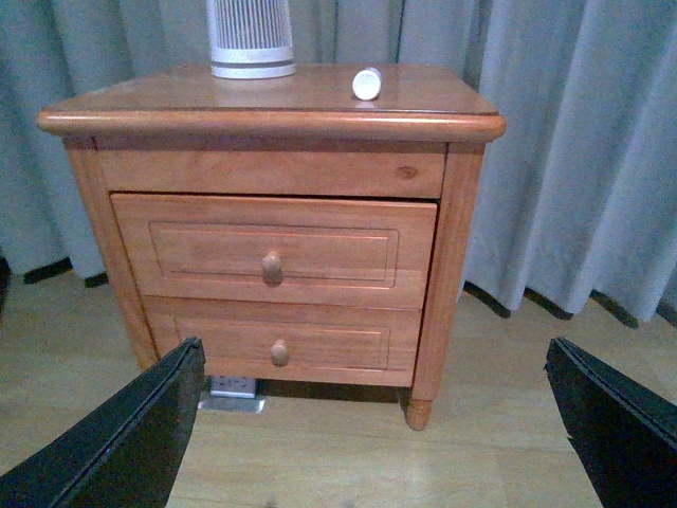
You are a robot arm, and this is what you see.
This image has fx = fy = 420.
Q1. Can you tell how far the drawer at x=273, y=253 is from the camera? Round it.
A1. ~52 centimeters

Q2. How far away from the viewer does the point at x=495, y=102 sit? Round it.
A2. ~72 centimeters

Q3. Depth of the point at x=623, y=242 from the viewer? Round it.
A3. ~86 centimeters

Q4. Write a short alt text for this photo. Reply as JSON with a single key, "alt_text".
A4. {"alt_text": "A wooden cabinet with two round-knobbed drawers in front of blue-grey curtains, with white objects on top and dark gripper fingers in the foreground."}

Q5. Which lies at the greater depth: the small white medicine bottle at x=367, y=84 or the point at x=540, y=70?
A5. the point at x=540, y=70

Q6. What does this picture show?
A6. A brown wooden cabinet with drawers stands on a pale floor in front of blue-grey curtains, with a small white cylinder and a larger ribbed white object on top, seen between two dark gripper fingers.

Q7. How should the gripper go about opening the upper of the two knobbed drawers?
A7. Grip its round wooden knob and pull it straight out, slowly, so the things on top don't get shaken.

